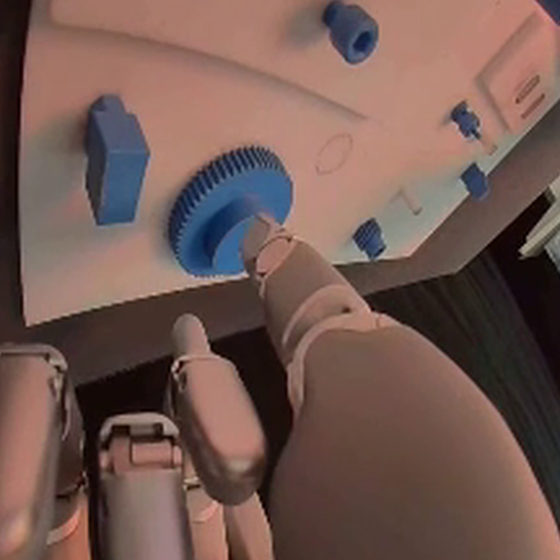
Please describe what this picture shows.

A robotic hand extends its thumb toward a toothed blue wheel on a pale board that also holds several other blue parts.

If you measured straight from the spot at pixel 512,361 to the spot at pixel 47,281 with a ruler, what would you get, in meters?

2.210 meters

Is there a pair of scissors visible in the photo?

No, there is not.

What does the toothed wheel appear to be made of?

It appears to be made of plastic.

